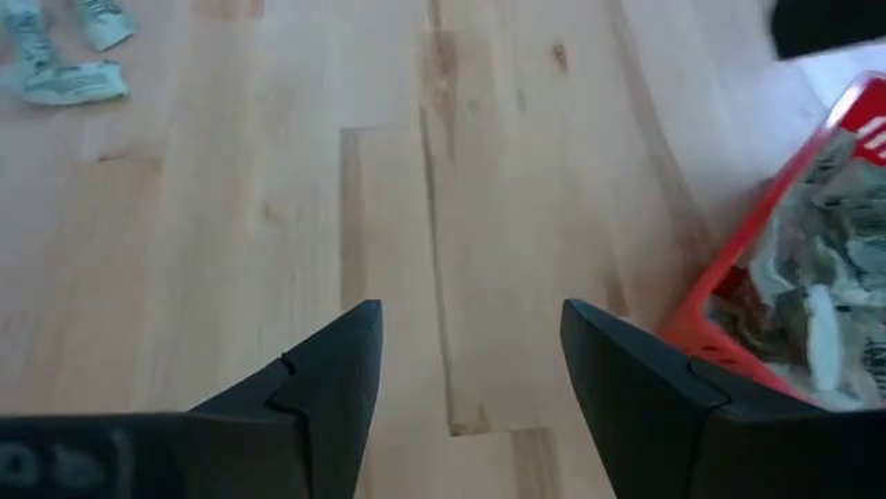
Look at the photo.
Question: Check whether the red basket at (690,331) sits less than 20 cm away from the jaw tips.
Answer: yes

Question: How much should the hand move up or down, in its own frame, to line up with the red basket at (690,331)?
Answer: down: 2.9 cm

